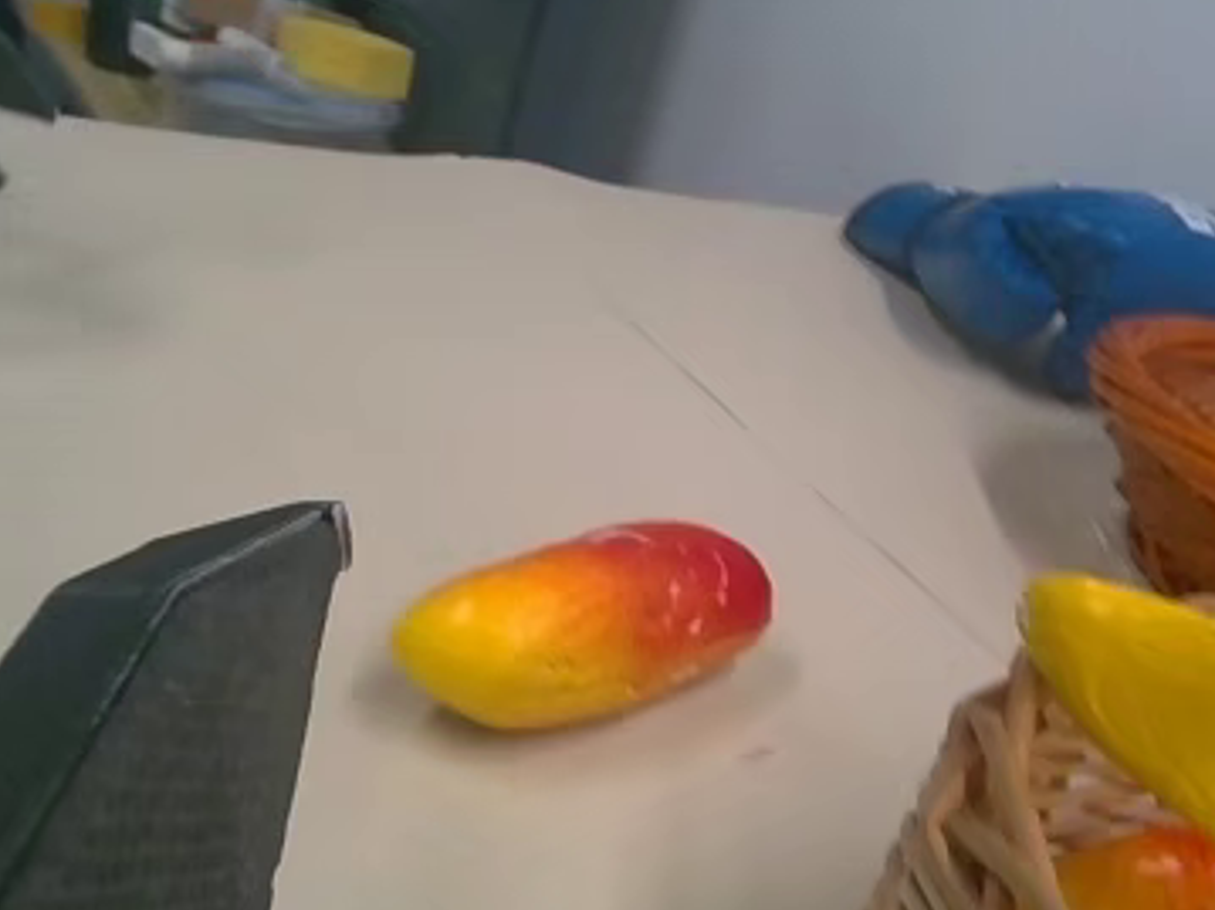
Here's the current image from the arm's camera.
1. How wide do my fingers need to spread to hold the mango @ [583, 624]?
1.8 in
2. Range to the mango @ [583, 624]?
12.8 in
